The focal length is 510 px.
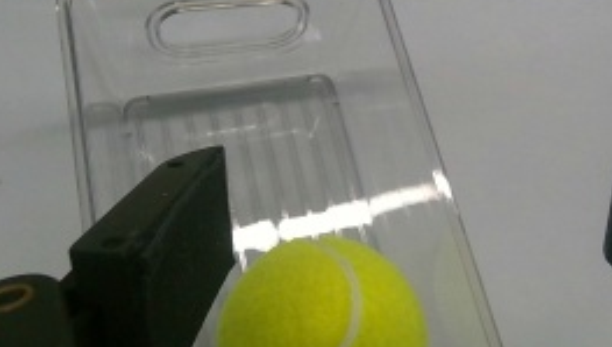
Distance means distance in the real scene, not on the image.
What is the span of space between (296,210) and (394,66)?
8.9 cm

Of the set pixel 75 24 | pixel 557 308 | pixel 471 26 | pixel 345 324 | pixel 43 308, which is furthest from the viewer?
pixel 471 26

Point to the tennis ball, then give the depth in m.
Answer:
(322,343), 0.133 m

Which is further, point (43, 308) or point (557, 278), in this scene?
point (557, 278)

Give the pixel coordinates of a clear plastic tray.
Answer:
(108, 66)

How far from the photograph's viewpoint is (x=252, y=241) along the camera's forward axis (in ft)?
0.703

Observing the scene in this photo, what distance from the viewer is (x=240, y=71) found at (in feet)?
0.776

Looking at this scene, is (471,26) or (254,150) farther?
(471,26)

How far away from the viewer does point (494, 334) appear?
212mm

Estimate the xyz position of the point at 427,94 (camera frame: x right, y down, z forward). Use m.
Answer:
(0.060, -0.039, 0.246)

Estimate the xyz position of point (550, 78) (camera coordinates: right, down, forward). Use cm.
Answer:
(13.1, -5.1, 25.8)

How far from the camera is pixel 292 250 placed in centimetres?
15.2

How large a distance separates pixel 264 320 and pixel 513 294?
132mm

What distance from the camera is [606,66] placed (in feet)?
0.868

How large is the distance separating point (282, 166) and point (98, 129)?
77 millimetres

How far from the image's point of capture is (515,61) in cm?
25.8

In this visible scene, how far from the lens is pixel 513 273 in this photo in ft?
0.724

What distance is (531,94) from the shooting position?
25.3 centimetres

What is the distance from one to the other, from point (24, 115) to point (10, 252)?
0.057 metres
